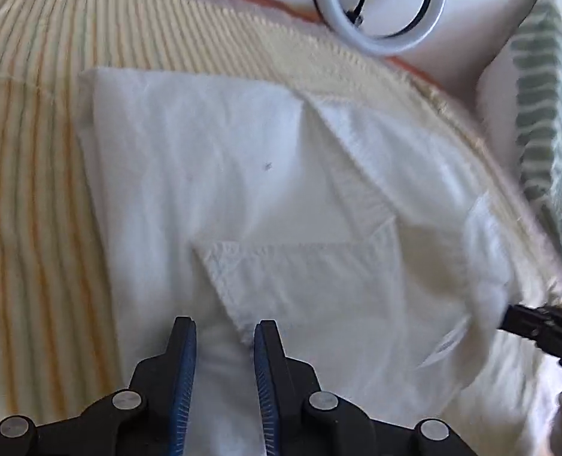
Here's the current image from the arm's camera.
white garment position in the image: [281, 195]
